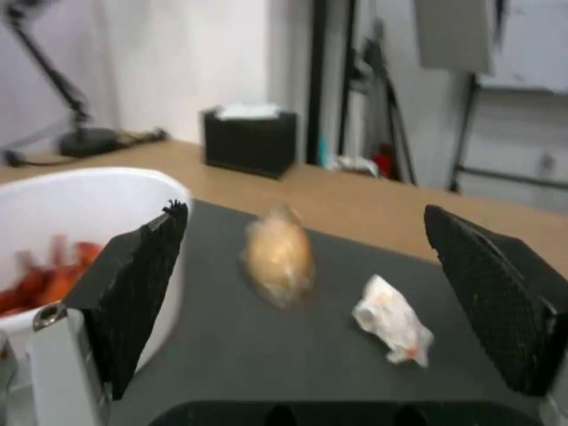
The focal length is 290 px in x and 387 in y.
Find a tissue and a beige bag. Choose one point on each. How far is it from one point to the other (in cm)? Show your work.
Tissue: pixel (391, 319), depth ≈ 28.1 cm
Beige bag: pixel (277, 255), depth ≈ 34.3 cm
Offset in the image plane ≈ 12.0 cm
Depth offset = 34.3 − 28.1 = 6.2 cm
Distance = √(offset in the image plane² + depth offset²) = √(12.0² + 6.2²) = 13.5 cm
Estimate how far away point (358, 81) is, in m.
1.761
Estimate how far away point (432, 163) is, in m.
2.667
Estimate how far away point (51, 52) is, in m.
0.899
